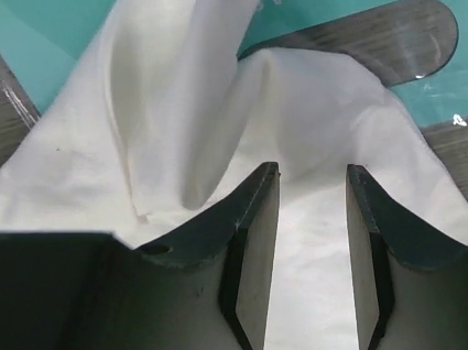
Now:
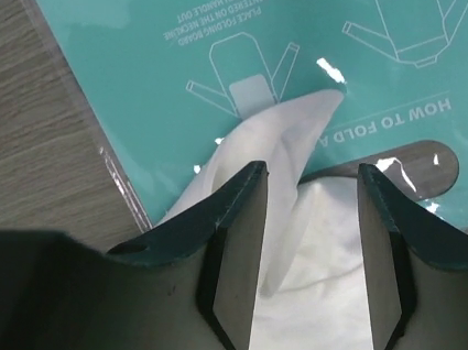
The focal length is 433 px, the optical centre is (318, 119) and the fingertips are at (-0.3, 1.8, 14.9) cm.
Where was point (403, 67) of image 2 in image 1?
out of view
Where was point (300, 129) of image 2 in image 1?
out of view
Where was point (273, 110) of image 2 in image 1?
out of view
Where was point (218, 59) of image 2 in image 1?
out of view
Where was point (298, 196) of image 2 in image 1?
[238, 73]
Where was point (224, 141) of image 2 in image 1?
out of view
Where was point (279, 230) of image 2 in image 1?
[211, 120]
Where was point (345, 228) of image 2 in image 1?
[302, 117]
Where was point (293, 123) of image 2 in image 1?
out of view
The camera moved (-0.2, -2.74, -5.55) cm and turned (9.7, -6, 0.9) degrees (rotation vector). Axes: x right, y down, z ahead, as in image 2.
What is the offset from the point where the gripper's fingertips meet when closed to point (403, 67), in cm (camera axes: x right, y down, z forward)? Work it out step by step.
In image 1: out of view, so can't triangulate
Depth: about 19.4 cm
Right of the camera = (x - centre x) * depth / focal length = (403 - 318) * 19.4 / 433 = 3.8 cm
Down from the camera = (y - centre y) * depth / focal length = (67 - 119) * 19.4 / 433 = -2.3 cm
Offset = (right, down, depth) - fingertips = (3.8, -2.3, 19.4) - (-0.3, 1.8, 14.9) = (4.1, -4.1, 4.5) cm
Between the fingers? no
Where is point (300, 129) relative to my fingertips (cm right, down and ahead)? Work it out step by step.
In image 1: out of view, so can't triangulate
Depth: about 20.0 cm
Right of the camera = (x - centre x) * depth / focal length = (300 - 318) * 20.0 / 433 = -0.8 cm
Down from the camera = (y - centre y) * depth / focal length = (129 - 119) * 20.0 / 433 = 0.5 cm
Offset = (right, down, depth) - fingertips = (-0.8, 0.5, 20.0) - (-0.3, 1.8, 14.9) = (-0.5, -1.3, 5.1) cm
Between the fingers? no
